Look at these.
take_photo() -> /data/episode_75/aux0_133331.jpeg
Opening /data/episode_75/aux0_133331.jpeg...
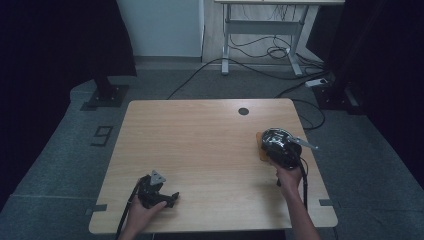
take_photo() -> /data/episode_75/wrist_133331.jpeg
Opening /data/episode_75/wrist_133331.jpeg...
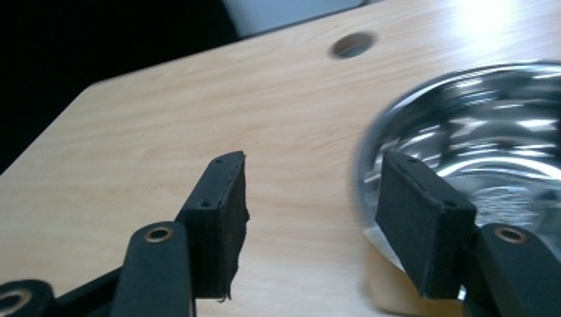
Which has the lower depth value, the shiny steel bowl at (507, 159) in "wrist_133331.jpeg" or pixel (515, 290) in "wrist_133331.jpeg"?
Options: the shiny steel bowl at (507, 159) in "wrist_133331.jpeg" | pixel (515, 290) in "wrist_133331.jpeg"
pixel (515, 290) in "wrist_133331.jpeg"

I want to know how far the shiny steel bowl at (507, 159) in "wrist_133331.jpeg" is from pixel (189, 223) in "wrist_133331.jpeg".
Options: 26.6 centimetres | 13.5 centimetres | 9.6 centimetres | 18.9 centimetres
18.9 centimetres

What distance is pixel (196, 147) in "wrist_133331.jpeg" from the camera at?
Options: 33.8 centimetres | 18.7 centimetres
33.8 centimetres

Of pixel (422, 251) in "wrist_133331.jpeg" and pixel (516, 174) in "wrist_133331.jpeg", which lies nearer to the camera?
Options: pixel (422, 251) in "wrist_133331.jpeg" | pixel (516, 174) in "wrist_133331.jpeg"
pixel (422, 251) in "wrist_133331.jpeg"

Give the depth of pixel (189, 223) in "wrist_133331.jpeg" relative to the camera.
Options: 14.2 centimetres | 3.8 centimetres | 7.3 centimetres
7.3 centimetres

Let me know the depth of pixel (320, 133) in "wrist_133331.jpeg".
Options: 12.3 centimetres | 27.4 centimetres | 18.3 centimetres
27.4 centimetres

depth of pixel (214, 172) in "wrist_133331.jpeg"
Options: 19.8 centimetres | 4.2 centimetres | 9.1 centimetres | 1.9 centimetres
9.1 centimetres

